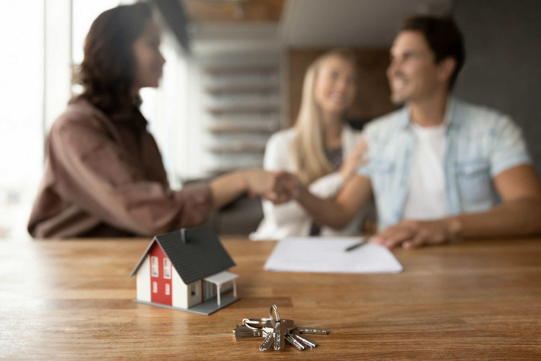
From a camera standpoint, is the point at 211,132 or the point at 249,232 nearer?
the point at 249,232

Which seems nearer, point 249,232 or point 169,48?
point 249,232

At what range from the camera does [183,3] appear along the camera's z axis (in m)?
4.62

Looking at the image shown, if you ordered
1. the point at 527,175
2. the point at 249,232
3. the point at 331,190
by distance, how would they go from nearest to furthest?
the point at 527,175 → the point at 331,190 → the point at 249,232

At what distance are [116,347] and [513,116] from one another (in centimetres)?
299

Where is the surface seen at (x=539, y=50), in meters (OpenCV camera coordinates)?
(1.60, -0.77, 2.29)

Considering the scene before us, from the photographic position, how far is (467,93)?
3.46 meters

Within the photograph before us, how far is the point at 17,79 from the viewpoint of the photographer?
169cm

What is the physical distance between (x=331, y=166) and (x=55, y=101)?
1.52m

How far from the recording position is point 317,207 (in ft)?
4.85

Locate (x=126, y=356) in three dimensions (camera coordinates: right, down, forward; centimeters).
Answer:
(-14, 17, 37)

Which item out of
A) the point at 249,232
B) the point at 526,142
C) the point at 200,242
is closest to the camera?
the point at 200,242

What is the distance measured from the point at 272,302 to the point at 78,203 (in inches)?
31.9

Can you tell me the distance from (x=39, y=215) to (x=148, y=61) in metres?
0.58

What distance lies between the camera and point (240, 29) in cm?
539

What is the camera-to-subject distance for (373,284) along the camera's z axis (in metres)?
0.62

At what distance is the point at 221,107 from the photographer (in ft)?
19.7

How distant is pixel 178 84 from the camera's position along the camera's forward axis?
5117 mm

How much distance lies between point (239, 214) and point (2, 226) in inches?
69.5

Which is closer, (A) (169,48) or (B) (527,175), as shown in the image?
(B) (527,175)

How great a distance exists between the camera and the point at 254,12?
4883 mm

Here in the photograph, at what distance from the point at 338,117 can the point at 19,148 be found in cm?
166

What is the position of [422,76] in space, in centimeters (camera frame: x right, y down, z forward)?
(65, -44, 164)
